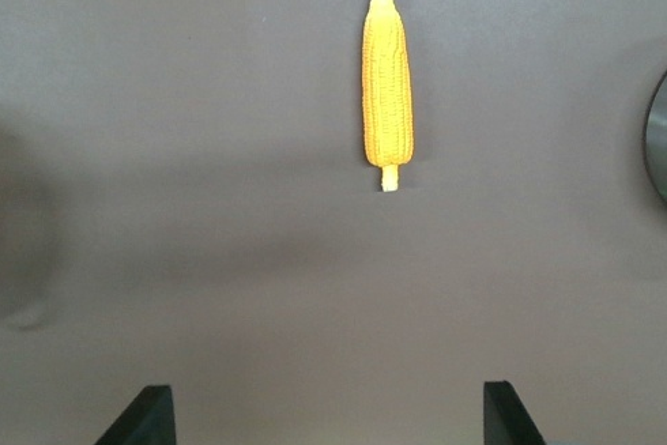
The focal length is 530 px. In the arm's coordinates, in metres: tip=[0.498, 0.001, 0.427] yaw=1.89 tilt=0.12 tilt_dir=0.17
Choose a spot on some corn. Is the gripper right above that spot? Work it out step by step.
Corn: at (387, 113)
Where the gripper would land: (358, 164)
Error right in the picture ≈ 0.030 m
Error up in the picture ≈ 0.059 m
Picture right, in the arm's axes = (cos(yaw), sin(yaw)) = (cos(1.89), sin(1.89)) = (-0.314, 0.949)
Picture up, in the arm's axes = (-sin(yaw), cos(yaw)) = (-0.949, -0.314)
Move = error right × picture right + error up × picture up = 0.030 × (-0.314, 0.949) + 0.059 × (-0.949, -0.314) = (-0.065, 0.010) m
New position = tip + move = (0.498, 0.001) + (-0.065, 0.010) = (0.433, 0.011) m
Length of the move = √((-0.065)² + 0.010²) = 0.066 m
Lined up (within 0.02 m)? 0.066 ≥ 0.02, so no
